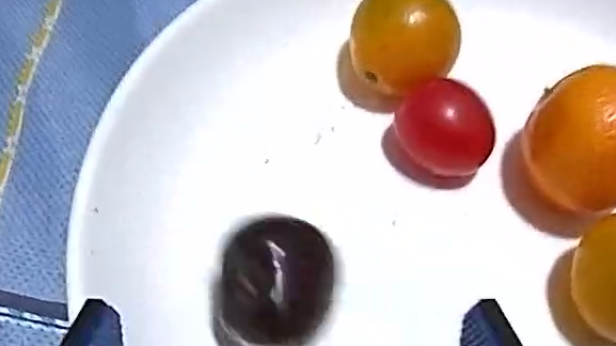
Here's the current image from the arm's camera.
**Question:** Identify the direction, left or right, in which the red tomato located at column 445, row 127 must move to be horizontally centred in the picture.
Options: right | left
**Answer:** left

**Question:** Looking at the gripper camera image, is the red tomato located at column 445, row 127 narrower than 13 mm?
Options: No | Yes
**Answer:** No

